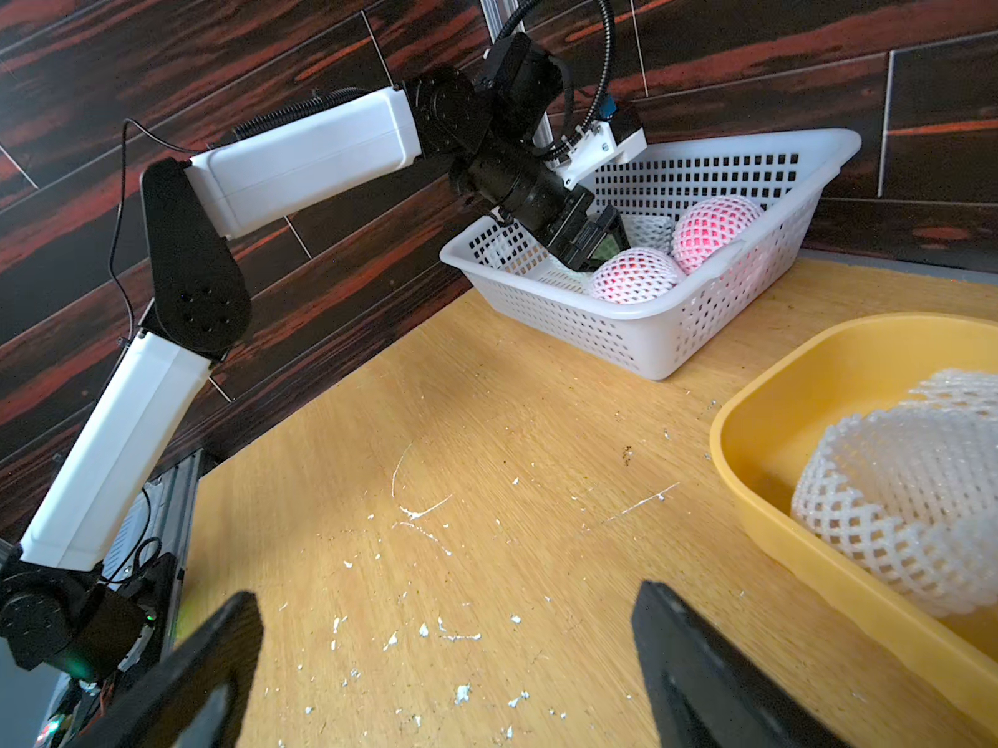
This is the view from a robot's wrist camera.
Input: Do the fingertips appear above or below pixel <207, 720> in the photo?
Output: In the photo, the fingertips are above pixel <207, 720>.
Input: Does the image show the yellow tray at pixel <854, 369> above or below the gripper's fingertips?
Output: The yellow tray at pixel <854, 369> appears above the gripper's fingertips in the image.
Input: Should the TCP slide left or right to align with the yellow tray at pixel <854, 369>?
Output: Looks like right.
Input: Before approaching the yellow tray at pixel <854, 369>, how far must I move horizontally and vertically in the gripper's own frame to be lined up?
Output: The gripper should go 262 millimeters right and 31 millimeters down.
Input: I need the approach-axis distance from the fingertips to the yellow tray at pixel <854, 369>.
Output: About 178 millimeters along the axis.
